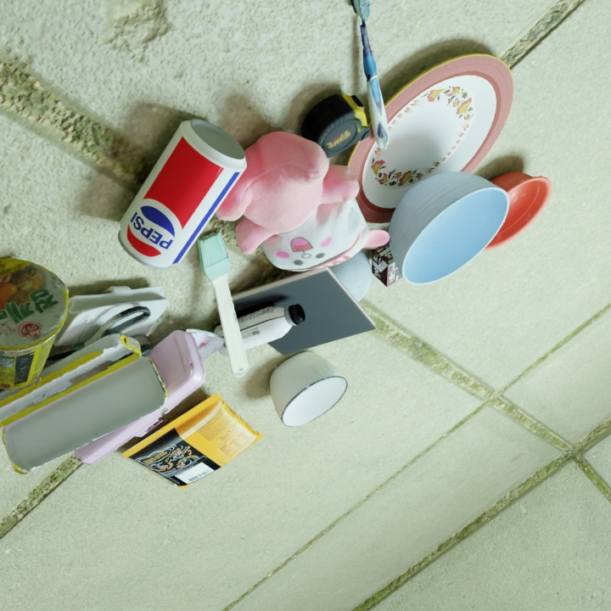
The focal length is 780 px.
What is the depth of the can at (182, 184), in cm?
72.2
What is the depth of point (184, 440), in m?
1.153
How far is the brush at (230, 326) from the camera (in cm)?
90.4
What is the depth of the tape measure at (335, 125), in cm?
78.0
